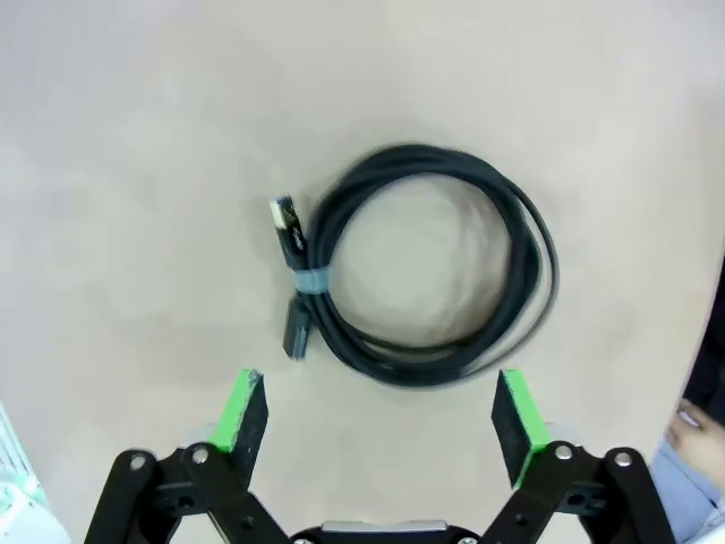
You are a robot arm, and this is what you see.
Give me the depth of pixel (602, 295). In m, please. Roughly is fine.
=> 0.25 meters
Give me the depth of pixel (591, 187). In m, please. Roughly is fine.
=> 0.22 meters
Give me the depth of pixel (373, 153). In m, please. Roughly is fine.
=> 0.20 meters
